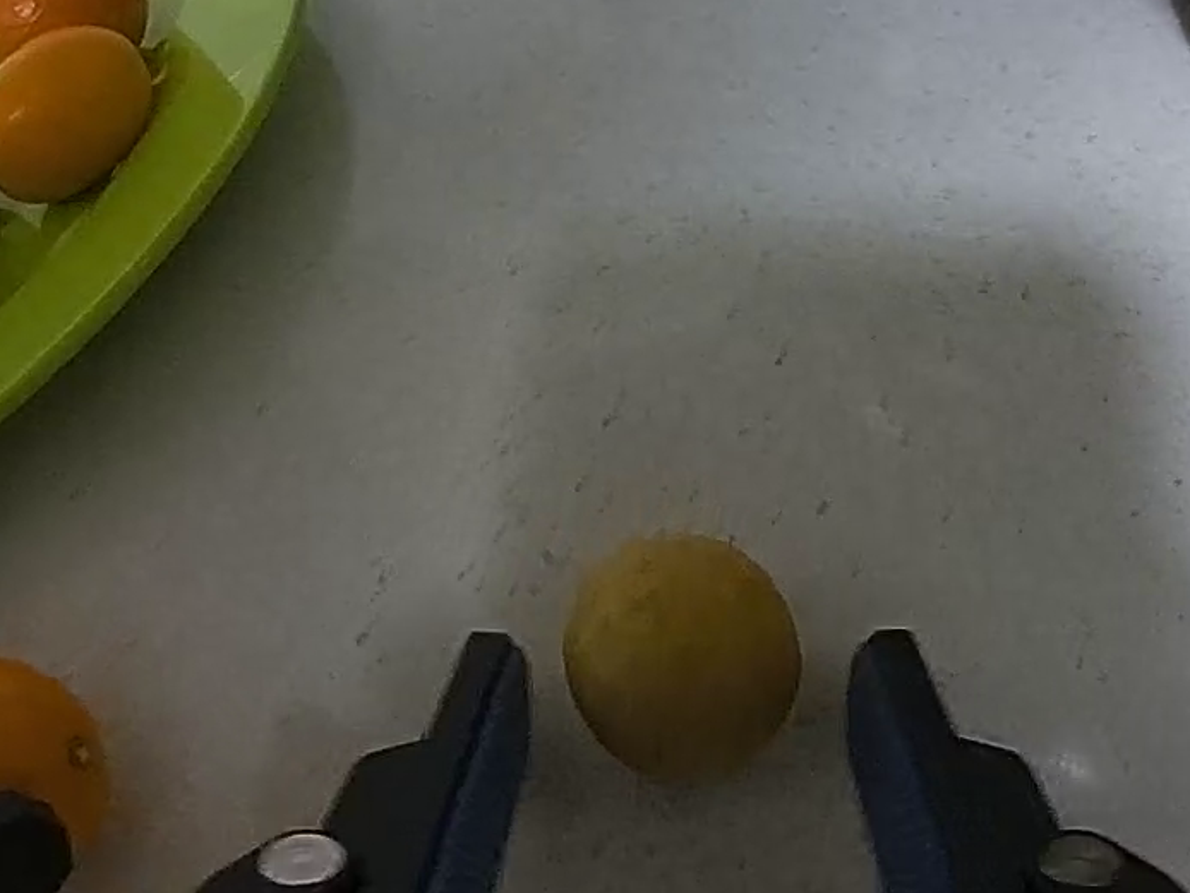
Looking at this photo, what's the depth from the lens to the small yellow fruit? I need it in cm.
11 cm
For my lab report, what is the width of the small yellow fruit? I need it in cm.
3 cm
